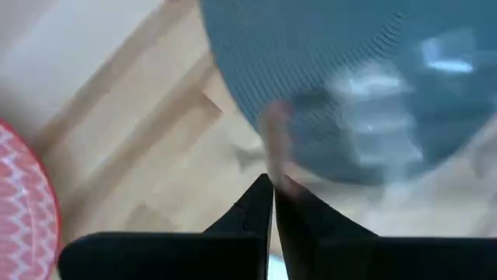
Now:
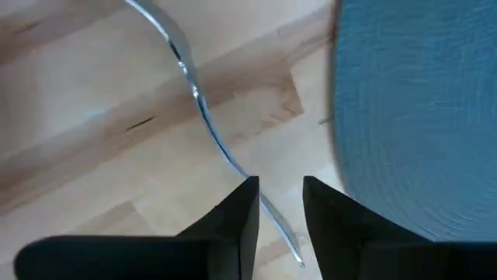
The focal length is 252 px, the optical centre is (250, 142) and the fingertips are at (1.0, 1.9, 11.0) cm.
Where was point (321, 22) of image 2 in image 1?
[207, 59]
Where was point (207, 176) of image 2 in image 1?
[183, 172]
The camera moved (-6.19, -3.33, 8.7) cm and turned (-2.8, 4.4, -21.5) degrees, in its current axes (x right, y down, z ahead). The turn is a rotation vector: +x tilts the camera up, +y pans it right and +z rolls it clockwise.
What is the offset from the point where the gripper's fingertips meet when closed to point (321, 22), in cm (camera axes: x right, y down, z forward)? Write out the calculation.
Same point in image 1: (207, 59)
Lens distortion: small
Without the rotation = (207, 59) rotated by (2.8, -4.4, 21.5) degrees = (223, 30)
Shift in x = 223 - 321 = -98 px
Pixels from centre = 223 - 250 = -27 px
Depth = (focal length * move right - pixels from centre * move ahead) / shift = (252 * (-6.19) - (-27) * 8.7) / (-98) = (-1559.88 - (-234.9)) / (-98) = -1324.98 / (-98) = 13.5 cm
Right of the camera = (x - centre x) * depth / focal length = (321 - 250) * 13.5 / 252 = 3.8 cm
Down from the camera = (y - centre y) * depth / focal length = (22 - 142) * 13.5 / 252 = -6.4 cm
Offset = (right, down, depth) - fingertips = (3.8, -6.4, 13.5) - (1.0, 1.9, 11.0) = (2.8, -8.3, 2.5) cm
Between the fingers? no
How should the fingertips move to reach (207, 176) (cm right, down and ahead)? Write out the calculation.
Same point in image 1: (183, 172)
Lens distortion: small
Without the rotation = (183, 172) rotated by (2.8, -4.4, 21.5) degrees = (158, 130)
Shift in x = 158 - 207 = -49 px
Pixels from centre = 158 - 250 = -92 px
Depth = (focal length * move right - pixels from centre * move ahead) / shift = (252 * (-6.19) - (-92) * 8.7) / (-49) = (-1559.88 - (-800.4)) / (-49) = -759.48 / (-49) = 15.5 cm
Right of the camera = (x - centre x) * depth / focal length = (207 - 250) * 15.5 / 252 = -2.6 cm
Down from the camera = (y - centre y) * depth / focal length = (176 - 142) * 15.5 / 252 = 2.1 cm
Offset = (right, down, depth) - fingertips = (-2.6, 2.1, 15.5) - (1.0, 1.9, 11.0) = (-3.6, 0.2, 4.5) cm
Between the fingers? no
